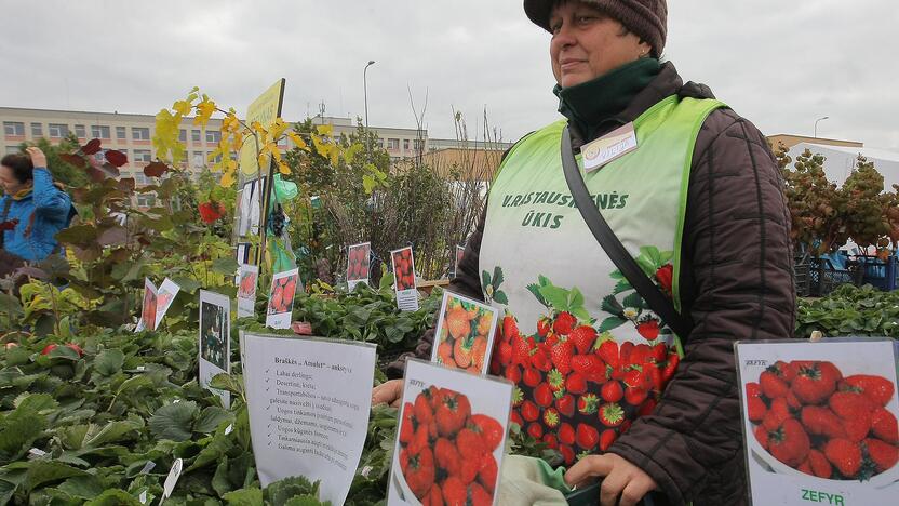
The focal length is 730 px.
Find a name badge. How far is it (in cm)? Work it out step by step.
Pixel: (608, 147)
Edge pixels: (584, 162), (634, 132)
Span in pixels = sqrt((634 - 584)^2 + (162 - 132)^2) = 58 px
Real span: about 9.0 cm
Distance = focal length * real span / span in pixels = 730 * 9.0 / 58 = 113.3 cm
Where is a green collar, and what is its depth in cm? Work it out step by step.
Pixel: (604, 95)
Edge pixels: (566, 117), (660, 64)
Span in pixels = sqrt((660 - 566)^2 + (117 - 64)^2) = 108 px
Real span: about 16.8 cm
Distance = focal length * real span / span in pixels = 730 * 16.8 / 108 = 113.6 cm
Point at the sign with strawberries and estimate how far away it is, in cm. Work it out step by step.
Pixel: (464, 334)
Edge pixels: (463, 296), (466, 370)
Span in pixels = sqrt((466 - 463)^2 + (370 - 296)^2) = 74 px
Real span: about 12.2 cm
Distance = focal length * real span / span in pixels = 730 * 12.2 / 74 = 120.4 cm
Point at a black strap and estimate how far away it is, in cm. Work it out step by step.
Pixel: (618, 248)
Edge pixels: (562, 131), (683, 341)
Span in pixels = sqrt((683 - 562)^2 + (341 - 131)^2) = 242 px
Real span: about 34.6 cm
Distance = focal length * real span / span in pixels = 730 * 34.6 / 242 = 104.4 cm
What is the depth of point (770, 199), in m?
0.964
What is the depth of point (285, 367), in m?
0.877
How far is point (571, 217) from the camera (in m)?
1.096
